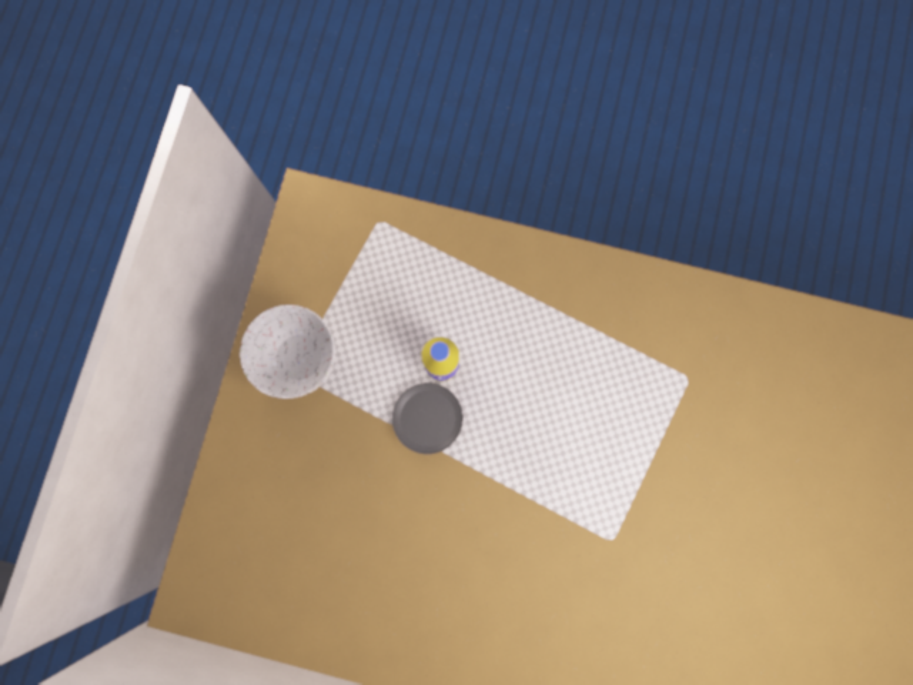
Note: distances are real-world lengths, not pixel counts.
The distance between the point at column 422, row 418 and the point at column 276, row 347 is 12 inches.
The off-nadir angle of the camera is 9°.
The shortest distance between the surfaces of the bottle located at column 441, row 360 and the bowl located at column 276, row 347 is 6 inches.
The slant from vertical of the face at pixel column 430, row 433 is 90°.
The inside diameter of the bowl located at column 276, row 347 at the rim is 6 inches.
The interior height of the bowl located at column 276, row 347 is 3 inches.
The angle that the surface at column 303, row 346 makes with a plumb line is 90°.
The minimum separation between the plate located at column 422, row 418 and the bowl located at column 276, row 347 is 5 inches.
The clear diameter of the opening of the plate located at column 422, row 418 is 5 inches.
